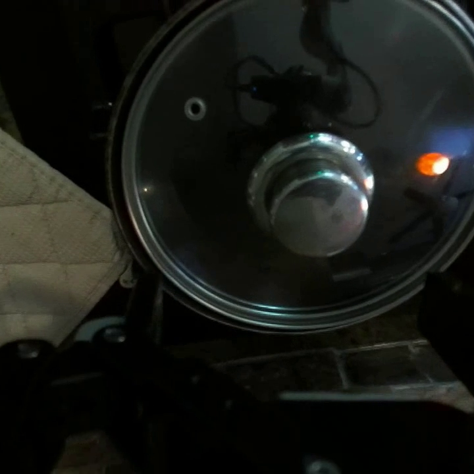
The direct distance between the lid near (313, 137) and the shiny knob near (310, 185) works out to 3.3 centimetres.
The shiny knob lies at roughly 19.9 centimetres from the camera.
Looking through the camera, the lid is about 22.0 centimetres away.
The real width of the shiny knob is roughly 5.5 centimetres.
